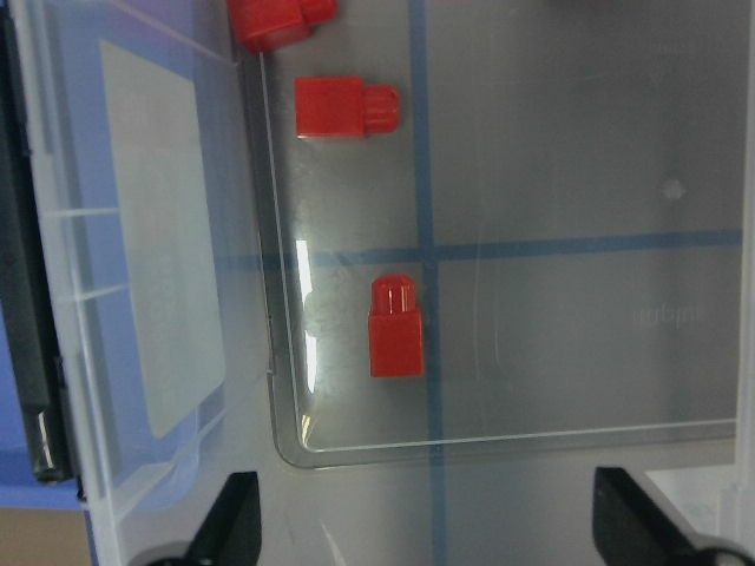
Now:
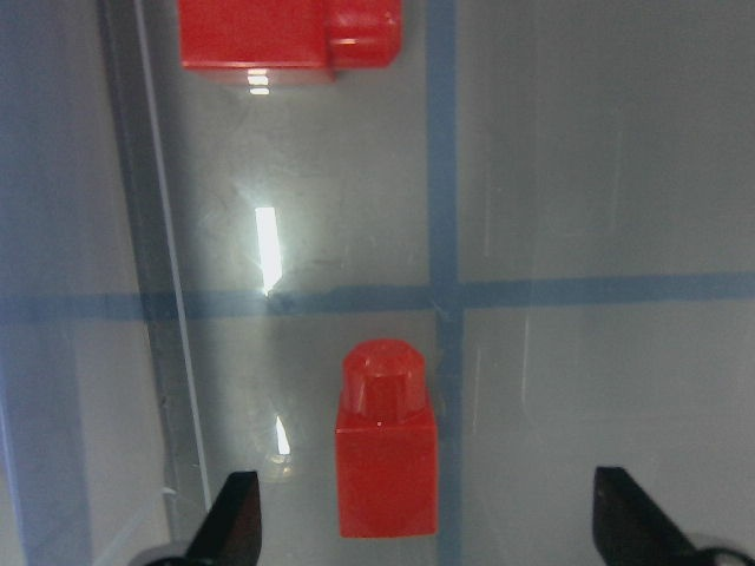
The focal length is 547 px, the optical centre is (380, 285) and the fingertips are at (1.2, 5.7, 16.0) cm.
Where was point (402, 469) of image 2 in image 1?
[403, 336]
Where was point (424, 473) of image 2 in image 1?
[414, 339]
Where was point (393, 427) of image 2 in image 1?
[398, 314]
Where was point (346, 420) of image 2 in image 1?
[373, 312]
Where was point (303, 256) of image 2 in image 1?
[350, 232]
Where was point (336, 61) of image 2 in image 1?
[368, 131]
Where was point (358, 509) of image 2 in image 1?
[380, 360]
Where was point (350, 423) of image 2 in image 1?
[376, 314]
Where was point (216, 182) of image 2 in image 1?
[304, 193]
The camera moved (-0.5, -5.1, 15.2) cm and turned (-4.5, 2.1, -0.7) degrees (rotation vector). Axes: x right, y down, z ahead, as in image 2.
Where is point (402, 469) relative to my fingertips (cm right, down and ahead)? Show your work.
Match in image 1: (403, 336)
Lens distortion: small
Without the rotation = (403, 336) rotated by (4.5, -2.1, 0.7) degrees = (383, 293)
Parallax in y = 293 - 469 = -176 px
Pixels from centre = 293 - 285 = 8 px
Depth = (focal length × move down - pixels from centre × move ahead) / parallax = (547 × (-5.1) - 8 × 15.2) / (-176) = (-2789.7 - 121.6) / (-176) = -2911.3 / (-176) = 16.5 cm
Right of the camera = (x - centre x) × depth / focal length = (402 - 380) × 16.5 / 547 = 0.7 cm
Down from the camera = (y - centre y) × depth / focal length = (469 - 285) × 16.5 / 547 = 5.6 cm
From the fingertips = (right, down, depth) - fingertips = (0.7, 5.6, 16.5) - (1.2, 5.7, 16.0) = (-0.5, -0.1, 0.5) cm
Would closing now pinch that exact spot? yes
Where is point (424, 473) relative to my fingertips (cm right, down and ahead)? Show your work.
Match in image 1: (414, 339)
Lens distortion: small
Without the rotation = (414, 339) rotated by (4.5, -2.1, 0.7) degrees = (393, 296)
Parallax in y = 296 - 473 = -177 px
Pixels from centre = 296 - 285 = 11 px
Depth = (focal length × move down - pixels from centre × move ahead) / parallax = (547 × (-5.1) - 11 × 15.2) / (-177) = (-2789.7 - 167.2) / (-177) = -2956.9 / (-177) = 16.7 cm
Right of the camera = (x - centre x) × depth / focal length = (424 - 380) × 16.7 / 547 = 1.3 cm
Down from the camera = (y - centre y) × depth / focal length = (473 - 285) × 16.7 / 547 = 5.7 cm
From the fingertips = (right, down, depth) - fingertips = (1.3, 5.7, 16.7) - (1.2, 5.7, 16.0) = (0.1, 0.0, 0.7) cm
Would closing now pinch that exact spot? maybe
